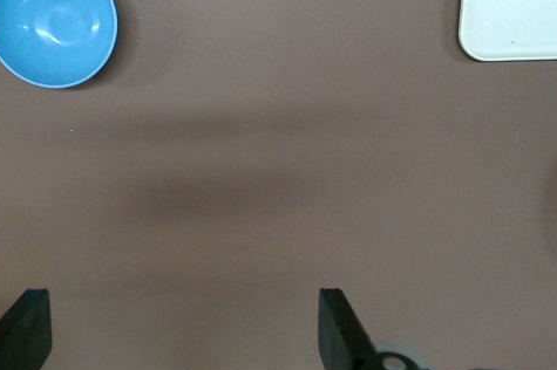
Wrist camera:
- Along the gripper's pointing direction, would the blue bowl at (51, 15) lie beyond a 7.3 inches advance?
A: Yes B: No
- A
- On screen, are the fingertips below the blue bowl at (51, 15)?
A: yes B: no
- A
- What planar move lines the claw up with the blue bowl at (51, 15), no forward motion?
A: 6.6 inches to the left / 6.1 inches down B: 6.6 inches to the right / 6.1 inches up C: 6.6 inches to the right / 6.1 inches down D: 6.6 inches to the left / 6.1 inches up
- D
